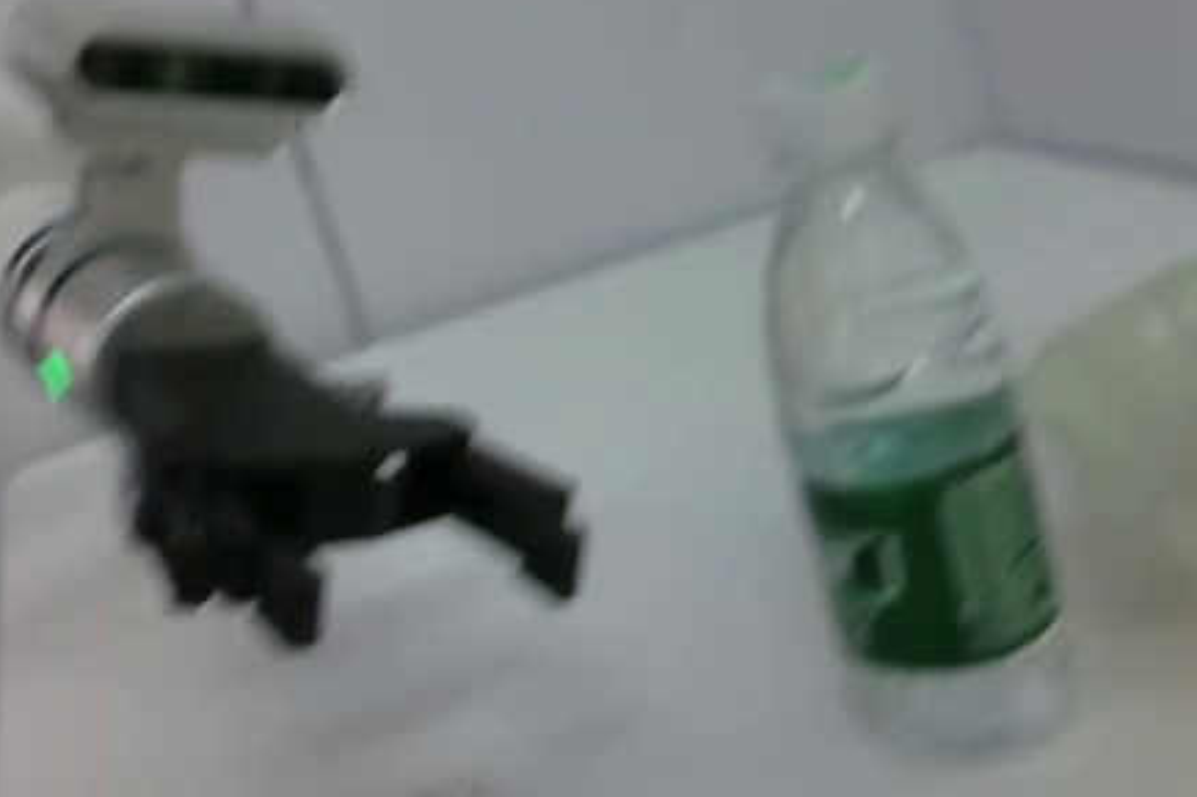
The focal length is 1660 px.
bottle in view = Yes.
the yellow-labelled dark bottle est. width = No yellow-labelled dark bottle visible.
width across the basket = Can't see any basket.
